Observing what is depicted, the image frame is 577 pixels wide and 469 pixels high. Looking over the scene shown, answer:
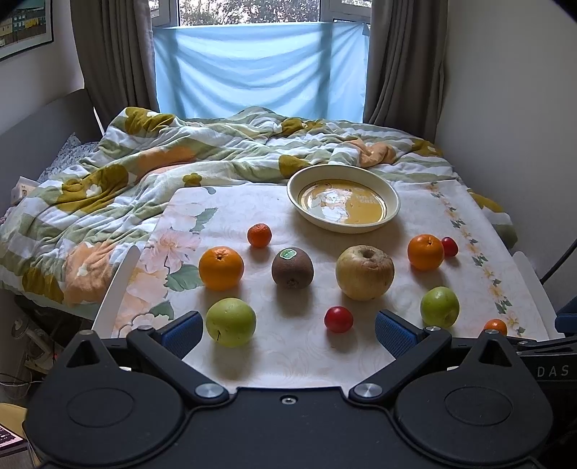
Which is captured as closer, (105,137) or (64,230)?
(64,230)

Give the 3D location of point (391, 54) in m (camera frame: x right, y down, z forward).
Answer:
(0.555, -1.063, 1.084)

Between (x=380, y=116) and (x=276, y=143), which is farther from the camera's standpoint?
(x=380, y=116)

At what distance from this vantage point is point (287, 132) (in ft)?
3.873

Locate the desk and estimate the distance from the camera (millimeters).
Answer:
(310, 357), 276 millimeters

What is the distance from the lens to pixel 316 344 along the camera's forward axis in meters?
0.288

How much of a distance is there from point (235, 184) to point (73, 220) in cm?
59.3

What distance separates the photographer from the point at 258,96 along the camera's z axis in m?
1.433

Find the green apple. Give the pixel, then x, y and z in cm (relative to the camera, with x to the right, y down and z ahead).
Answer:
(231, 322), at (-5.7, 7.1, 25.9)

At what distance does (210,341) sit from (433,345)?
0.258m

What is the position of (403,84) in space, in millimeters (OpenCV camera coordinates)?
(659, -954, 1221)

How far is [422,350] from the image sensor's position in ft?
0.257

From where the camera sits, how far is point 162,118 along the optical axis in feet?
3.181

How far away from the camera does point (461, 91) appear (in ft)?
3.161

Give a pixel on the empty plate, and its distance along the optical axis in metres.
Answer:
(343, 203), 0.469 metres

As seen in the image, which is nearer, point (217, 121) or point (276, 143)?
point (276, 143)

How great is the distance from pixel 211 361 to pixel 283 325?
3.65 inches

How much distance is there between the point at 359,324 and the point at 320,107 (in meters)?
1.550

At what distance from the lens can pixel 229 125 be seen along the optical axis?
1117mm

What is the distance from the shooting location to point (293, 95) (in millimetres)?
1436
